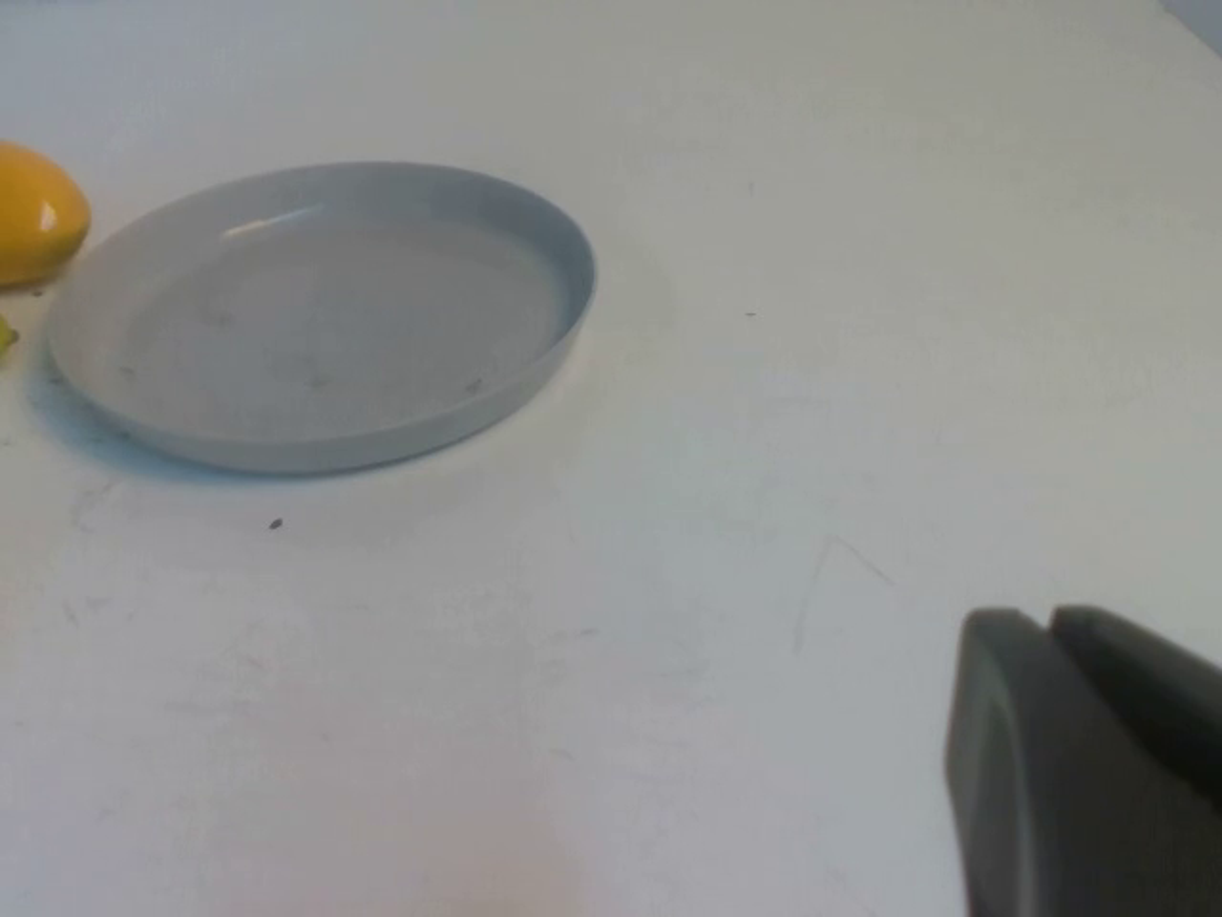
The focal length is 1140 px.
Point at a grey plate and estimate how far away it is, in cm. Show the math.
Position in the image: (554, 316)
Edge pixels: (49, 351), (592, 290)
Size in the image = √((592 - 49)² + (351 - 290)²) = 546 px
Actual size ≈ 18.9 cm
Depth = focal length × actual size / size in the image = 1140 × 18.9 / 546 = 39.5 cm
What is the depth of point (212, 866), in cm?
25.7
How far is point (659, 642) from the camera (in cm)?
30.7
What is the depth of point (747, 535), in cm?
33.9
